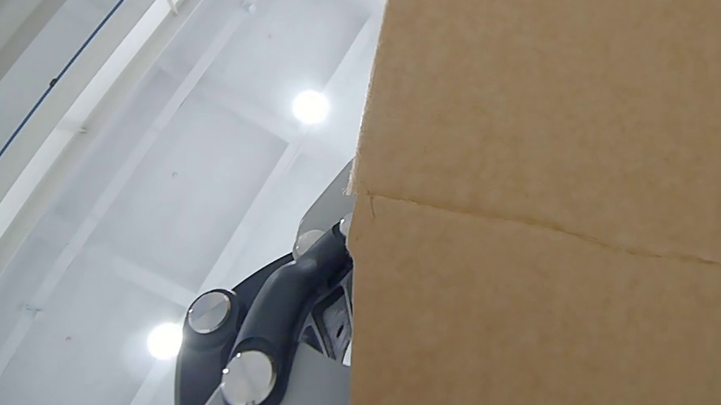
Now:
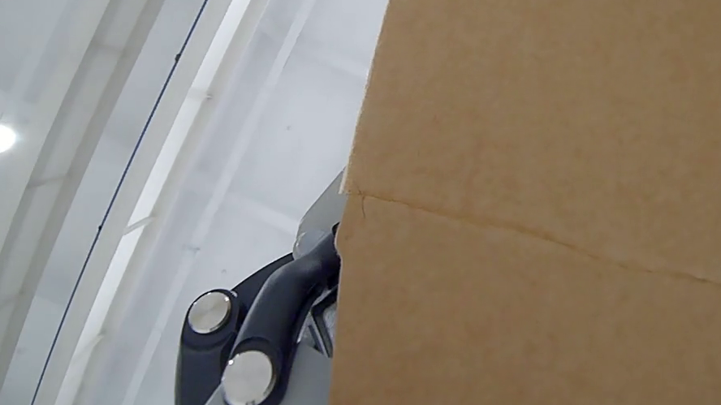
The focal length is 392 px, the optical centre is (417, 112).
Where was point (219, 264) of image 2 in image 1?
[63, 329]
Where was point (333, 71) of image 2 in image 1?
[234, 118]
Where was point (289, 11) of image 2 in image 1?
[194, 50]
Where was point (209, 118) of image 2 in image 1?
[78, 155]
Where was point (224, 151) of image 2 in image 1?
[90, 195]
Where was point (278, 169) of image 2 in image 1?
[153, 220]
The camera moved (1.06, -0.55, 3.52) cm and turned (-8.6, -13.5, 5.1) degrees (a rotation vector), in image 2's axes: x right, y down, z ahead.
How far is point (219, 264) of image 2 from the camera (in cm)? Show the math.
In image 1: (63, 329)
Lens distortion: too large to triangulate
Depth ≈ 353.1 cm
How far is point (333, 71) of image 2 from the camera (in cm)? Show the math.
In image 1: (234, 118)
Lens distortion: small
With the camera's turn undone = (234, 118) rotated by (8.6, 13.5, -5.1) degrees = (335, 72)
Shift in x = 335 − 333 = 2 px, too small to triangulate
Depth ≈ 337.5 cm
